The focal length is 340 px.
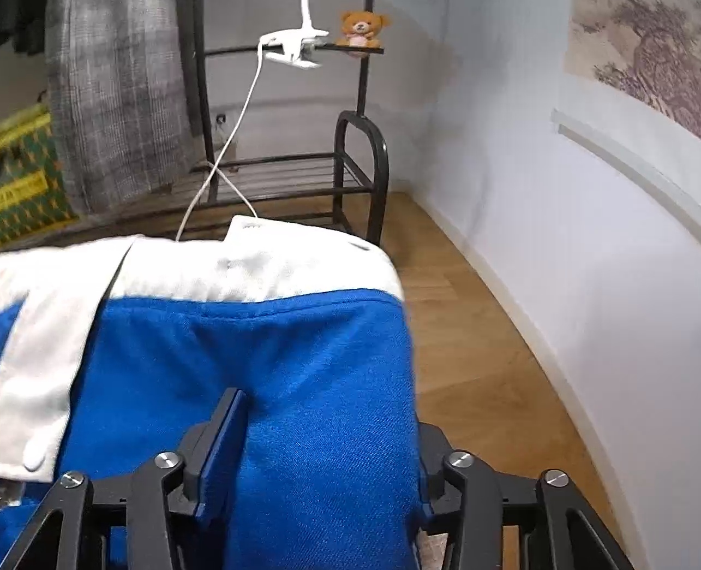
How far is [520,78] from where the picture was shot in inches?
24.84

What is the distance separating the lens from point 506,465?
19.60 inches

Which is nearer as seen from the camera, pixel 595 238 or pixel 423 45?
pixel 595 238

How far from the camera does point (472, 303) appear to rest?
0.800 metres

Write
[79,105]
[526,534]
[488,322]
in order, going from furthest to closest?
[488,322] > [79,105] > [526,534]

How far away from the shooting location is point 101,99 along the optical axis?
14.96 inches

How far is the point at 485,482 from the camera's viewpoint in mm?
66

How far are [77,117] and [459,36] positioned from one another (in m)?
1.012

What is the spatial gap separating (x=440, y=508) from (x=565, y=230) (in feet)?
2.344

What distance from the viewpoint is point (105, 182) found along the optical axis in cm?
46.9

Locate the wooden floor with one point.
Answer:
(476, 361)

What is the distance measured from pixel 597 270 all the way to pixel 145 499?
28.17 inches

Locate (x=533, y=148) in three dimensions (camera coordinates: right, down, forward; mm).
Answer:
(426, -318, 658)

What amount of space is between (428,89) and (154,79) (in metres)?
0.941

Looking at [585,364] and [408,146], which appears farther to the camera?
[408,146]

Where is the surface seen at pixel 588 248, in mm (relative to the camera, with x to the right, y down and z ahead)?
(473, -81, 550)

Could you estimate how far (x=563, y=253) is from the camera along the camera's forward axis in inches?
24.57

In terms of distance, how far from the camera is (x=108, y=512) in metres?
0.053
